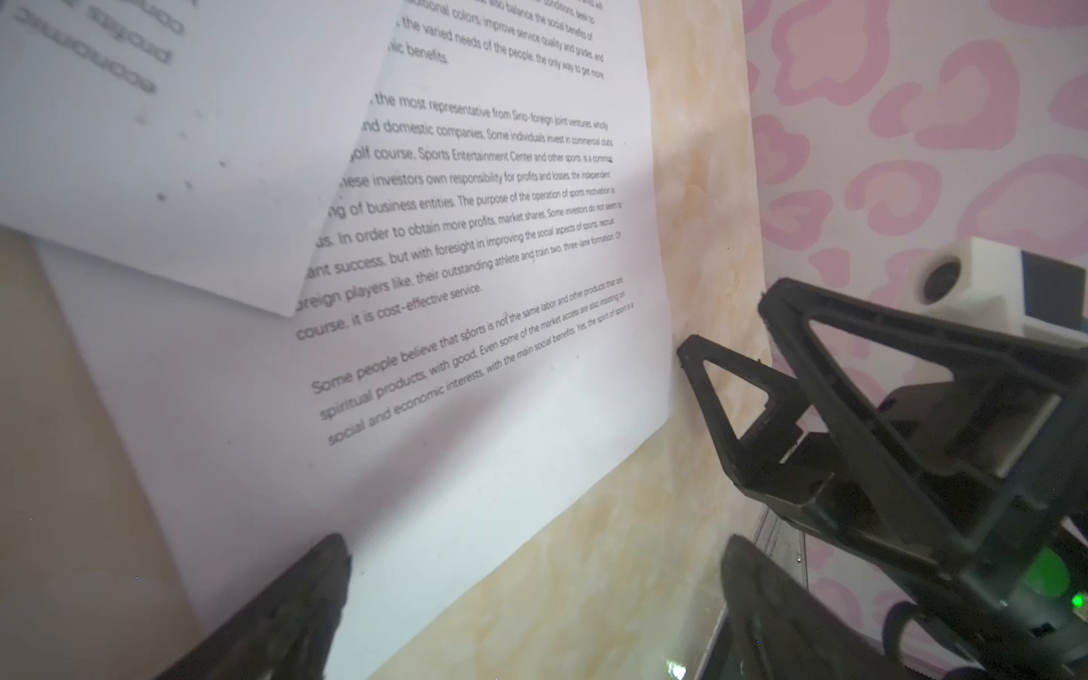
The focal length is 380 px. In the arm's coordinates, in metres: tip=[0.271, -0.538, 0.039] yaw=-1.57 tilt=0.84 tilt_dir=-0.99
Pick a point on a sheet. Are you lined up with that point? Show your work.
Sheet: at (417, 416)
Spot straight below the gripper: (461, 516)
Gap right in the image ≈ -0.014 m
Gap up in the image ≈ 0.030 m
Image right, in the arm's axes = (cos(yaw), sin(yaw)) = (cos(-1.57), sin(-1.57)) = (0.001, -1.000)
Image up, in the arm's axes = (-sin(yaw), cos(yaw)) = (1.000, 0.001)
Move = gap right × image right + gap up × image up = -0.014 × (0.001, -1.000) + 0.030 × (1.000, 0.001) = (0.030, 0.014) m
Goal = tip + move = (0.271, -0.538) + (0.030, 0.014) = (0.301, -0.524) m
Distance to move = √(0.030² + 0.014²) = 0.033 m
Lined up (within 0.02 m)? 0.033 ≥ 0.02, so no
